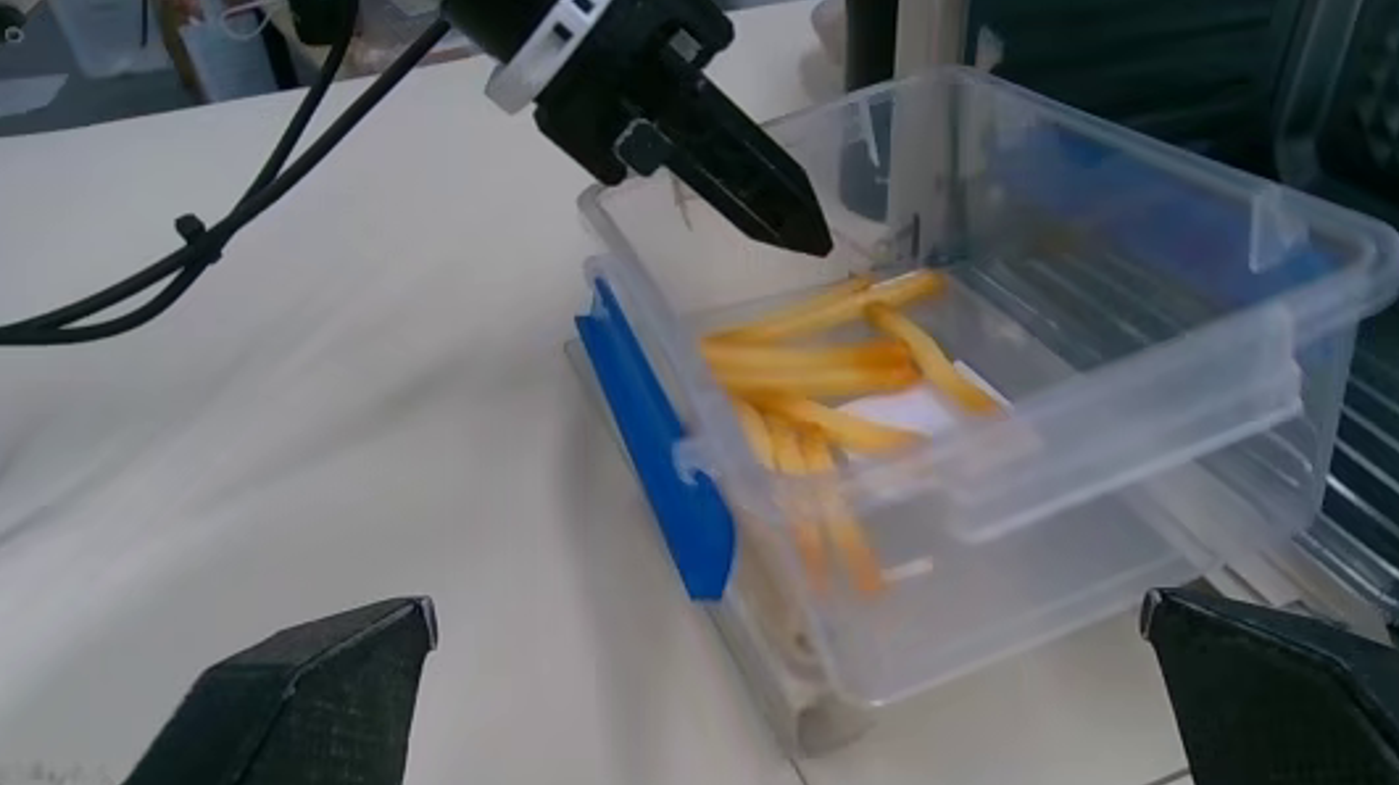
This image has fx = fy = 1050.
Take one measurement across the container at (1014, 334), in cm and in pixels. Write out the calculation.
Actual span ~ 17.7 cm
Endpoints: (650, 496), (1317, 200)
Span in pixels = sqrt((1317 - 650)**2 + (496 - 200)**2) = 730 px
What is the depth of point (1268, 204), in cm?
25.2
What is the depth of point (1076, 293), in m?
0.343
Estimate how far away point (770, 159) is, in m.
0.325
